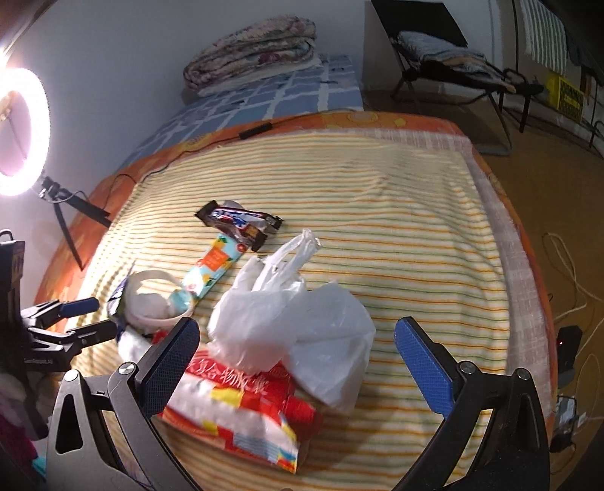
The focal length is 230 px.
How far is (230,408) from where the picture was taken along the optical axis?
0.11 m

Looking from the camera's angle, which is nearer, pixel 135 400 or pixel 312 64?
pixel 135 400

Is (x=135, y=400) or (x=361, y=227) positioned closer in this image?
(x=135, y=400)

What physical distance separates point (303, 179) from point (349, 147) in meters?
0.09

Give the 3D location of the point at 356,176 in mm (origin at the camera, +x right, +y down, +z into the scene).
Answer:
(70, -88, 260)

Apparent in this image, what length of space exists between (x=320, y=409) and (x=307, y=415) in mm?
29

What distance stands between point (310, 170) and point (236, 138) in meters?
0.24

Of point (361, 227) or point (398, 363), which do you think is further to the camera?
point (361, 227)

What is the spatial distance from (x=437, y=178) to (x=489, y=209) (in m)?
0.08

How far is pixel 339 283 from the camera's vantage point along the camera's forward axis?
0.19 m

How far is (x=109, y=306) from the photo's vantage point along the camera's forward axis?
0.16 meters

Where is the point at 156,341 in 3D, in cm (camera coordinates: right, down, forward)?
(-12.4, 7.9, 16.6)

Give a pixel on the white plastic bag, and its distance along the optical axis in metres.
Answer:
(295, 325), 0.135 metres

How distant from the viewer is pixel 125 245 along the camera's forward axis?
0.963ft

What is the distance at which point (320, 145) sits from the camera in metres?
0.31

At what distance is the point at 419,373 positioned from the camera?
7.6 cm

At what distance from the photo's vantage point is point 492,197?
209mm

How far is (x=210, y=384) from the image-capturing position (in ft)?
0.42
